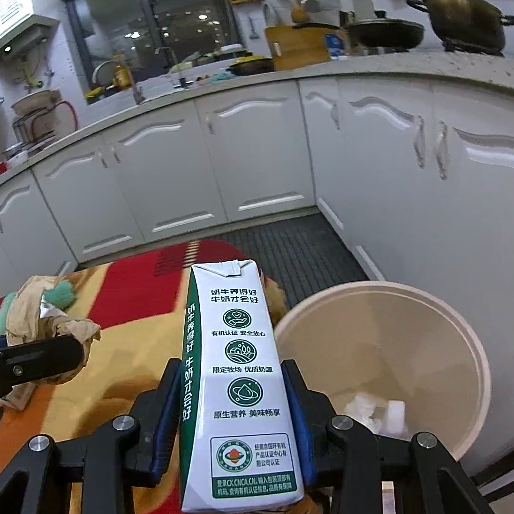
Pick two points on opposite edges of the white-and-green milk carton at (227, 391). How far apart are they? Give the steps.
Physical size ≈ 3.6 cm
Endpoints: (180, 393), (284, 389)
Size in the image = √((284 − 180)² + (393 − 389)²) = 104 px
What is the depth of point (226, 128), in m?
1.145
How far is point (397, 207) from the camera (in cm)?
59.6
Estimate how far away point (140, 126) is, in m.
1.111
